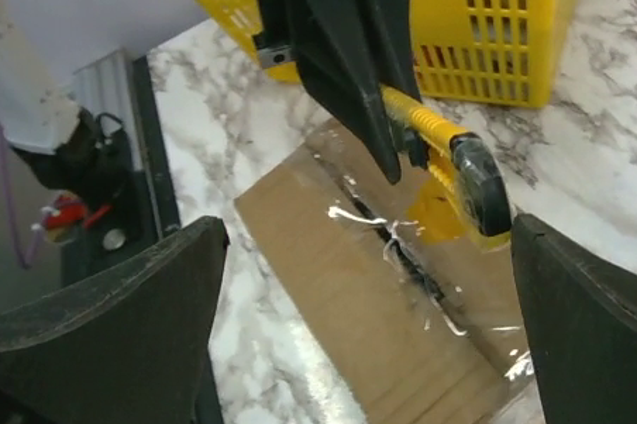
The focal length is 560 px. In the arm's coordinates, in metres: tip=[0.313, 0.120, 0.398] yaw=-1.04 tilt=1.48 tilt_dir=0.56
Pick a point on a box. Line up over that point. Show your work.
Box: pixel (447, 397)
Spot straight below the gripper: (473, 389)
Gap right in the image ~ -0.016 m
Gap up in the image ~ -0.003 m
Image right, in the arm's axes = (cos(yaw), sin(yaw)) = (cos(-1.04), sin(-1.04)) = (0.506, -0.862)
Image up, in the arm's axes = (-sin(yaw), cos(yaw)) = (0.862, 0.506)
Move = gap right * image right + gap up * image up = -0.016 * (0.506, -0.862) + (-0.003) * (0.862, 0.506) = (-0.011, 0.012) m
New position = tip + move = (0.313, 0.120) + (-0.011, 0.012) = (0.302, 0.132) m
Distance to move = sqrt((-0.011)**2 + 0.012**2) = 0.016 m
Lined up to begin with (within 0.02 m)? 0.016 < 0.02, so yes
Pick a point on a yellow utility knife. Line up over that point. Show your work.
Yellow utility knife: pixel (462, 165)
Spot straight below the gripper: (473, 389)
Gap right in the image ~ 0.027 m
Gap up in the image ~ 0.013 m
Image right, in the arm's axes = (cos(yaw), sin(yaw)) = (cos(-1.04), sin(-1.04)) = (0.506, -0.862)
Image up, in the arm's axes = (-sin(yaw), cos(yaw)) = (0.862, 0.506)
Move = gap right * image right + gap up * image up = 0.027 * (0.506, -0.862) + 0.013 * (0.862, 0.506) = (0.025, -0.017) m
New position = tip + move = (0.313, 0.120) + (0.025, -0.017) = (0.338, 0.103) m
Distance to move = sqrt(0.025**2 + (-0.017)**2) = 0.030 m
Lined up to begin with (within 0.02 m)? 0.030 >= 0.02, so no
